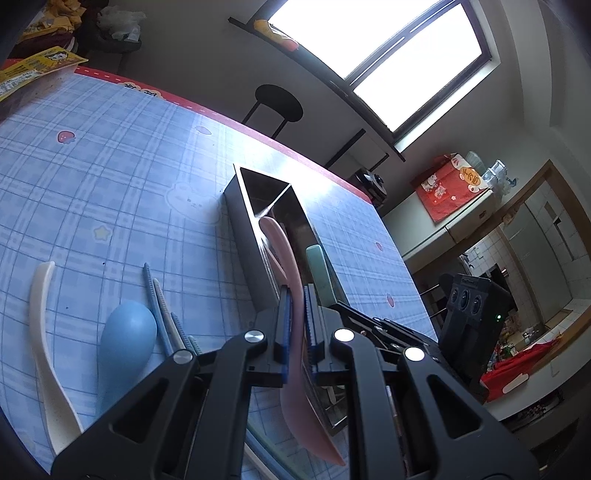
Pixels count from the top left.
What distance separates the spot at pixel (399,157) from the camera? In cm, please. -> Roughly 159 centimeters.
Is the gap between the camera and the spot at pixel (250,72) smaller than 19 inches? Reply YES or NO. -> NO.
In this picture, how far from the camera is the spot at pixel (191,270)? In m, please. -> Roughly 0.18 meters.
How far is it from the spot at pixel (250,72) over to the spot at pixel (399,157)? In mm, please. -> Roughly 1275 millimeters.
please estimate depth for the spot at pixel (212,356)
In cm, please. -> Roughly 7 centimeters.
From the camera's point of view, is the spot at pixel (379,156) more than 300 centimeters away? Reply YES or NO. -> NO.
